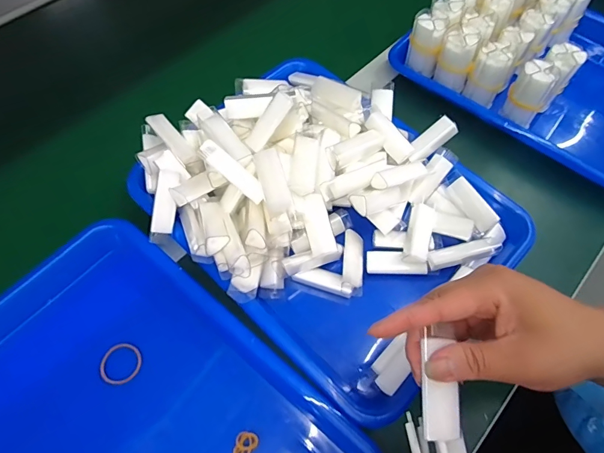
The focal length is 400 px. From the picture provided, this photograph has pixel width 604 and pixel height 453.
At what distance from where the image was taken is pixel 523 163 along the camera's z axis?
431 mm

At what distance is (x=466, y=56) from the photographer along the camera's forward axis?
40.7cm

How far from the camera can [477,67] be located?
0.410 metres

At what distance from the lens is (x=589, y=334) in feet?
0.692

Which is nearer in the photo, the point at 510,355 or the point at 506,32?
the point at 510,355

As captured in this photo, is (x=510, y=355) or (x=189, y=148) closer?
(x=510, y=355)

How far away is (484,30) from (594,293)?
1.723 m

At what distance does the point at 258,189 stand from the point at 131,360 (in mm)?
178

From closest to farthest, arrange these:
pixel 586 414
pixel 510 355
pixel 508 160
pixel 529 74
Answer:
pixel 510 355 → pixel 586 414 → pixel 529 74 → pixel 508 160

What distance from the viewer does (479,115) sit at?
1.422ft

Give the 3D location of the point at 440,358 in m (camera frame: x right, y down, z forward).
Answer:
(0.076, 0.073, 0.214)

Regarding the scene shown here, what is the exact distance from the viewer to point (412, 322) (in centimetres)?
22.1

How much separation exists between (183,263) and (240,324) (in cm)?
7.8

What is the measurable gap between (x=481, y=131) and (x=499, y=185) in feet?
0.212

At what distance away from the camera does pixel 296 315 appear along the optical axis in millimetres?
355

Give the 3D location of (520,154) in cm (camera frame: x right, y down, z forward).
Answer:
(24.9, -8.2, 43.3)

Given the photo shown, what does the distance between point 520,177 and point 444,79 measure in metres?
0.142

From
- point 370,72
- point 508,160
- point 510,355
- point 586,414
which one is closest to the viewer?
point 510,355

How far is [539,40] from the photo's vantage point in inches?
17.06

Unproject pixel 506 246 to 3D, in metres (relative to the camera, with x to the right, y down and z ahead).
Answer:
(0.197, 0.019, 0.368)

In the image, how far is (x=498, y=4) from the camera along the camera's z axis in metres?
0.429

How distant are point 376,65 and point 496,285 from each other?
0.353 metres
